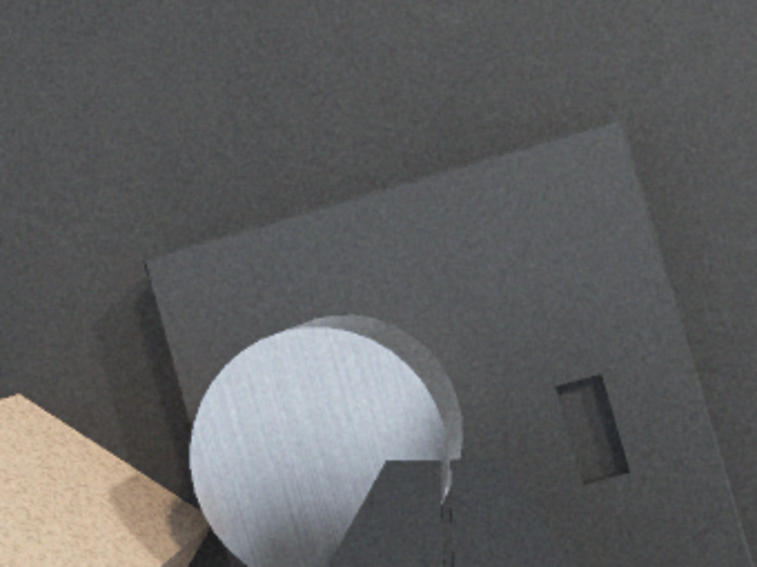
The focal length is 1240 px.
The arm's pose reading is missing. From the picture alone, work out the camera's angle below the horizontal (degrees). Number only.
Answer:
81
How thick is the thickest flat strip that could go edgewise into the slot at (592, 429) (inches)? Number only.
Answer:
0.3
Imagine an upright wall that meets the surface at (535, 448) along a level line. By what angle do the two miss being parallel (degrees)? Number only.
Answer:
90
